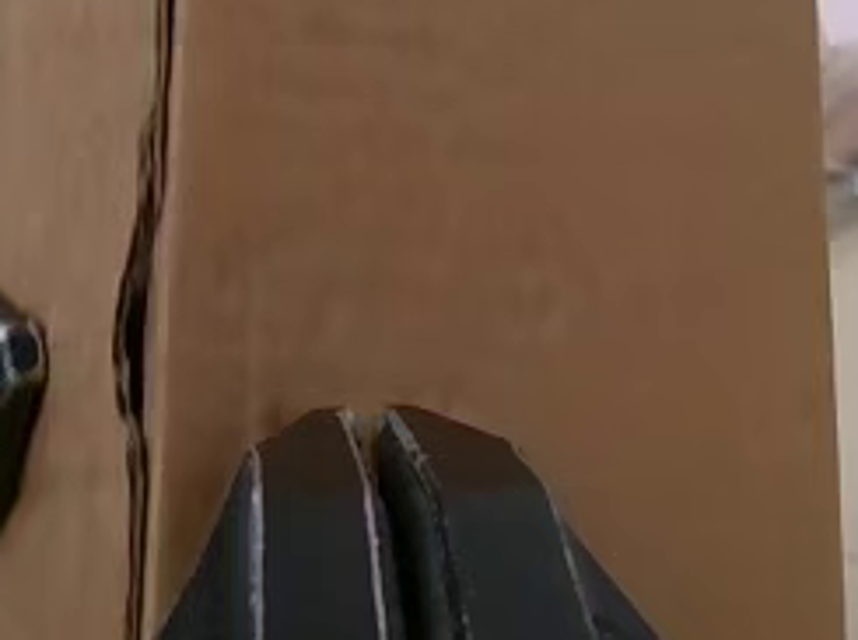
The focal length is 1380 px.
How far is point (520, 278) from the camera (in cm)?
11.3
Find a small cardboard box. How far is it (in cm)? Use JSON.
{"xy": [386, 85], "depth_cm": 10.8}
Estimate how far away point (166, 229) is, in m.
0.100
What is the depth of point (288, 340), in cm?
10.3
